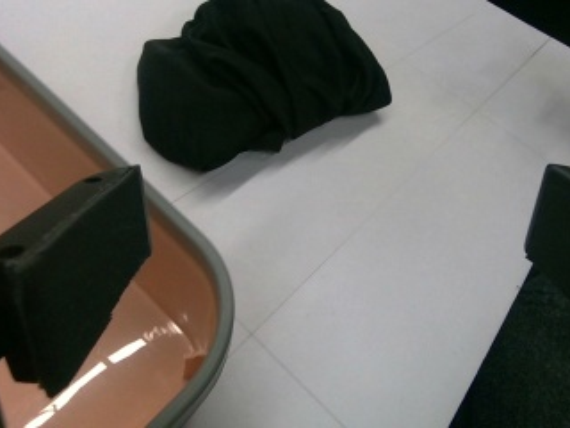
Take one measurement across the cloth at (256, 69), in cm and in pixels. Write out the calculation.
Real span: about 17.2 cm
Endpoints: (140, 118), (354, 29)
Span in pixels = sqrt((354 - 140)^2 + (118 - 29)^2) = 232 px
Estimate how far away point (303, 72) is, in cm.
26.3
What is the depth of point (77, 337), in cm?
6.5
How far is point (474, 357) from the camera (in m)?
0.229
